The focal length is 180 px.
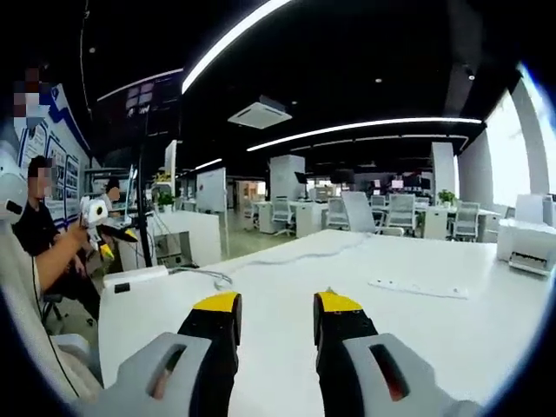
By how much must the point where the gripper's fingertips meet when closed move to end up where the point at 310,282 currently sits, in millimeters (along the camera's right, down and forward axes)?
(75, 132, 319)

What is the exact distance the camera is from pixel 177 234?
1.761 m

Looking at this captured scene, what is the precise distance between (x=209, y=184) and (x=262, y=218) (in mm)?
2076

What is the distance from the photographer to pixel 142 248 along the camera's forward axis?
77.8 cm

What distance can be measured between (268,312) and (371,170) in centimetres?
540.7

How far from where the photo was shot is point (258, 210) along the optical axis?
453.2 cm

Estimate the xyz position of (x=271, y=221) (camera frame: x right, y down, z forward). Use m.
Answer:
(-0.144, 0.259, 4.300)

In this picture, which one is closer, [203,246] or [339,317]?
[339,317]

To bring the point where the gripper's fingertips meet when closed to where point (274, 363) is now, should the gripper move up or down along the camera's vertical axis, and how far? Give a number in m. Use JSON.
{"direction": "down", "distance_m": 0.156}

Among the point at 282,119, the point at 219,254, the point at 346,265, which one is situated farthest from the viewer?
the point at 282,119

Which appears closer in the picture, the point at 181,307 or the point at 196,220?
the point at 181,307

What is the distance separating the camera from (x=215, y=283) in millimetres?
436

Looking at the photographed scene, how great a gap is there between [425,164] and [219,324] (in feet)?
19.249

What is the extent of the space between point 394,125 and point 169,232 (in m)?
4.942

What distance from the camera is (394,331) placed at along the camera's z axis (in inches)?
8.39

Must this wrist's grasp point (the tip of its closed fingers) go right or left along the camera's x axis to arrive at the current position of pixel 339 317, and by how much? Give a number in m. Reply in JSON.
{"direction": "right", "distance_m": 0.019}

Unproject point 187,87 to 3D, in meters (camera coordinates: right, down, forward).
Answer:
(-1.248, -1.708, 1.871)

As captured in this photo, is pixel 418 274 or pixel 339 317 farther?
pixel 418 274

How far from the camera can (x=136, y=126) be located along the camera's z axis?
59.7 cm

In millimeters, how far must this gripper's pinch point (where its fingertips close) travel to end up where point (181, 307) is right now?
317

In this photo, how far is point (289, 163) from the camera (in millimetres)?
4818

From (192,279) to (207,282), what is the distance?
5.3 centimetres

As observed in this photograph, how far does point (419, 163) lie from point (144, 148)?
5834 mm

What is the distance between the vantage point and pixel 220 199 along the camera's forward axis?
2.367 m

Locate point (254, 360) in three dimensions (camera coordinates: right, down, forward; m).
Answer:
(-0.032, 0.212, 0.195)

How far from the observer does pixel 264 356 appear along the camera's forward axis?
0.665 feet

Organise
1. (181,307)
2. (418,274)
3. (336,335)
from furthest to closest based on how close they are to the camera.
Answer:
(418,274)
(181,307)
(336,335)
